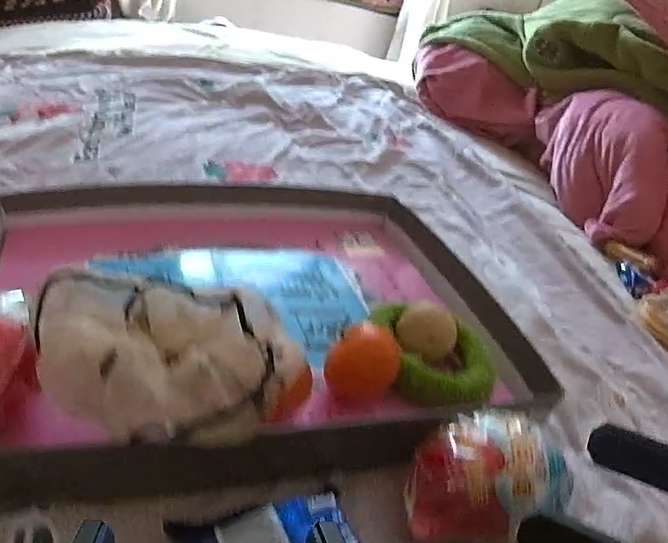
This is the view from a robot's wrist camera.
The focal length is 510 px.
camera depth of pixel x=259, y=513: 15.3 cm.
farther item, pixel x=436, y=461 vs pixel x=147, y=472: Pixel x=436, y=461.
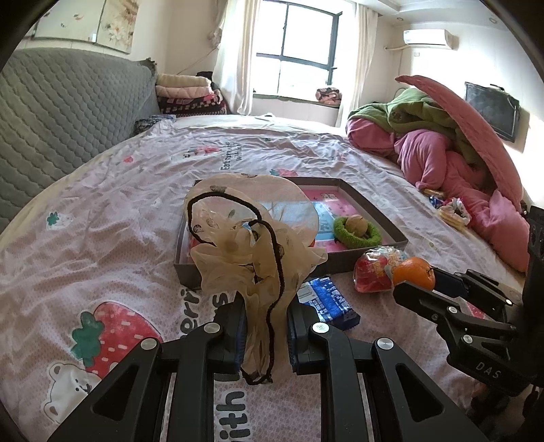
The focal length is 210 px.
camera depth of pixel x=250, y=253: 9.9 cm.
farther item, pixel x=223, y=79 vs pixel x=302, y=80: Pixel x=302, y=80.
